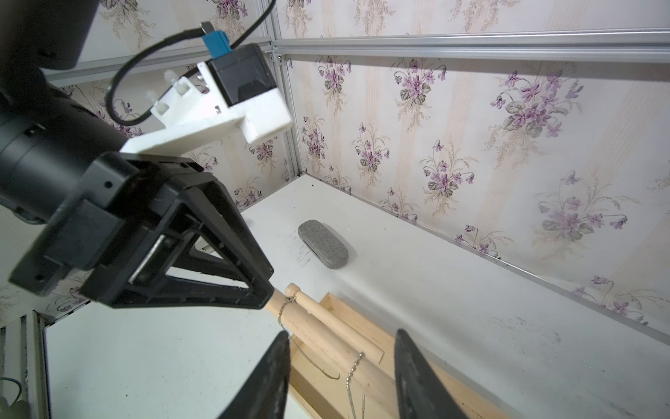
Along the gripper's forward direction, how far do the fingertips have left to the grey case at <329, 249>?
Approx. 14.8 in.
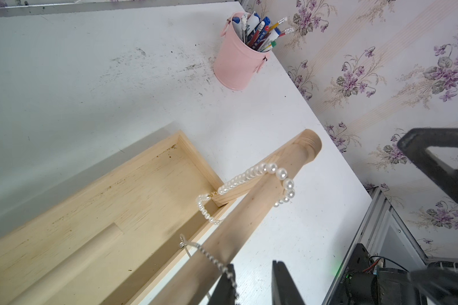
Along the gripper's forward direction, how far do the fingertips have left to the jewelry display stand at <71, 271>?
Approx. 1.3 in.
